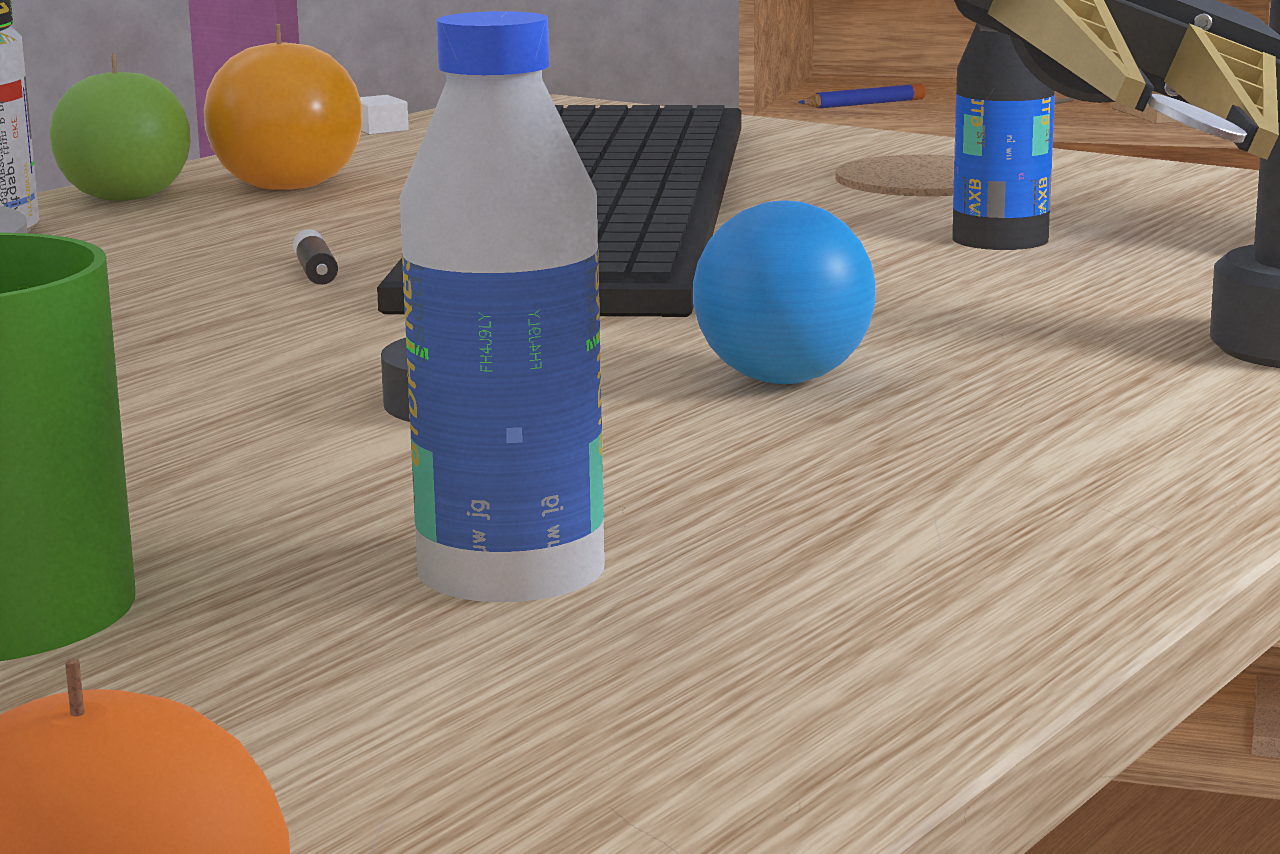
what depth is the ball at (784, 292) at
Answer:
79.2 cm
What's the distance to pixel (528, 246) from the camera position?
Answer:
60.1 cm
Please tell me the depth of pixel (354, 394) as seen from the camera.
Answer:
82.6 cm
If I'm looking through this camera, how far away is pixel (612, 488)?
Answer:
72.1 cm
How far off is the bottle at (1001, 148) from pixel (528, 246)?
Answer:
46.5 cm
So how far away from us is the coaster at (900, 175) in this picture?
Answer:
117.9 cm
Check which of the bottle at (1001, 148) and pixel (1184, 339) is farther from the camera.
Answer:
the bottle at (1001, 148)
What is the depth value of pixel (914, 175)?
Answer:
117.9 cm
